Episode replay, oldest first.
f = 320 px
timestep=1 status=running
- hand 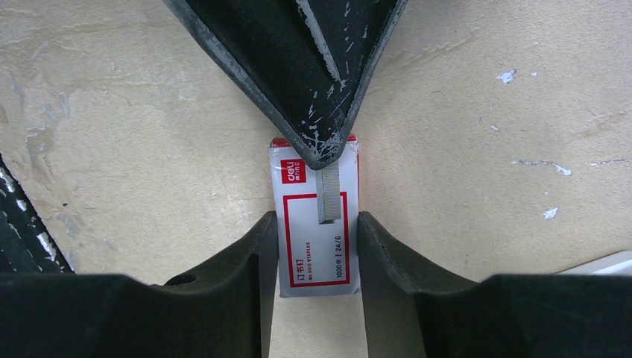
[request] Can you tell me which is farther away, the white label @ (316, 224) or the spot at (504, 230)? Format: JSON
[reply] {"answer": "spot at (504, 230)"}
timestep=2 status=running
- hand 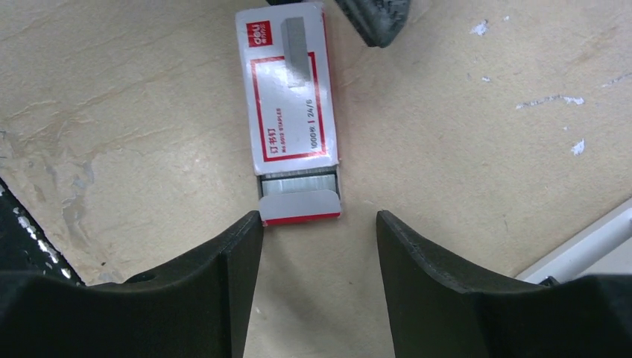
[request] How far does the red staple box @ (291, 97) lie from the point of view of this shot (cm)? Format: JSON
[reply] {"answer_cm": 14.1}
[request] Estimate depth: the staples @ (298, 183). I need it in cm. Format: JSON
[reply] {"answer_cm": 15.1}
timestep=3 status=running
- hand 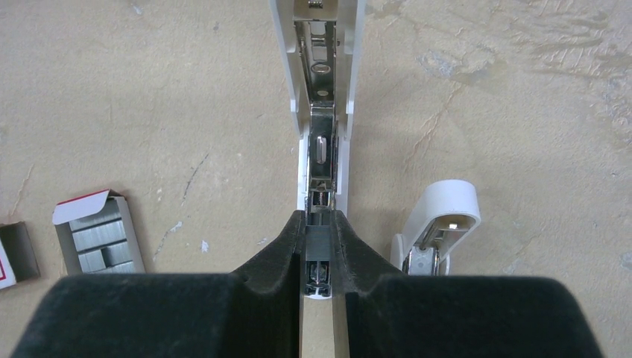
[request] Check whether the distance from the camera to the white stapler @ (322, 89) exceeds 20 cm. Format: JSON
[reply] {"answer": false}
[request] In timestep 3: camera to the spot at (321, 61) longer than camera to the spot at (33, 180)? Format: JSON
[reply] {"answer": false}
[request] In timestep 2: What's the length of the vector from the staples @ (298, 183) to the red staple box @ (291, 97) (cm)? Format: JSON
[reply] {"answer_cm": 3.9}
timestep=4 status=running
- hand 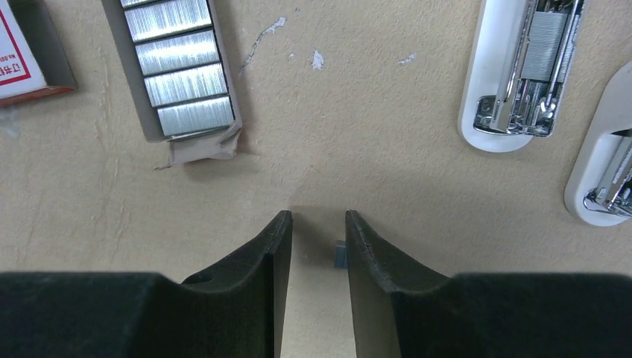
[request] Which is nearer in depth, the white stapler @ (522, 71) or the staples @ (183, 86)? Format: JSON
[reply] {"answer": "white stapler"}
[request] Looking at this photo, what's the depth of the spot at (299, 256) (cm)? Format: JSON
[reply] {"answer_cm": 16.1}
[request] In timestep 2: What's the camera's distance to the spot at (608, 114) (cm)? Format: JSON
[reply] {"answer_cm": 14.6}
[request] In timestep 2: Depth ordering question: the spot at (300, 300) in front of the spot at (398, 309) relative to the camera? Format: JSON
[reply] {"answer": false}
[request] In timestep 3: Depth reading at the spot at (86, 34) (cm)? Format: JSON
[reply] {"answer_cm": 20.4}
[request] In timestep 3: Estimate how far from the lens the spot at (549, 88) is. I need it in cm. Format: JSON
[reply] {"answer_cm": 19.3}
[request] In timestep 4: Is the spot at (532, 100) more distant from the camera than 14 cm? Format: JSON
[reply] {"answer": false}
